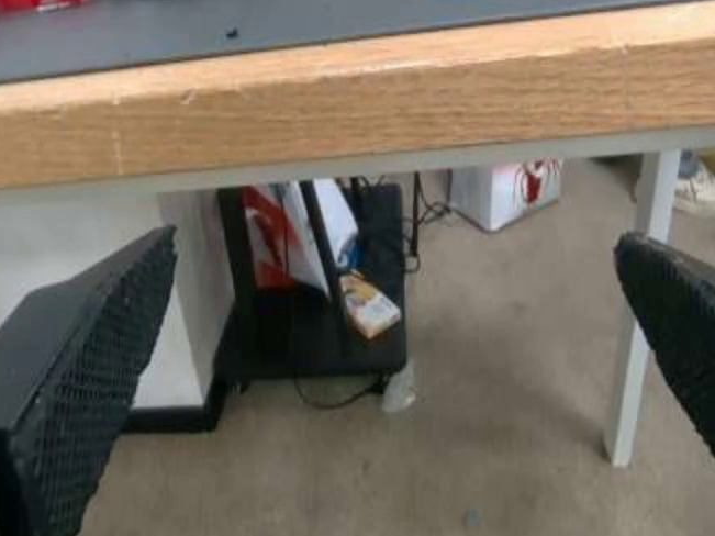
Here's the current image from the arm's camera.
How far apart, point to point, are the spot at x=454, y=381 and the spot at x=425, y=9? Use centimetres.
about 104.2 centimeters
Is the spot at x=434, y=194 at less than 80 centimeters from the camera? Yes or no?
no
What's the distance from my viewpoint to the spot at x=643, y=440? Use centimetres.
about 104.4 centimeters
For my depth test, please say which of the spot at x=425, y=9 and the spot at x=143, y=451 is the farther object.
the spot at x=143, y=451
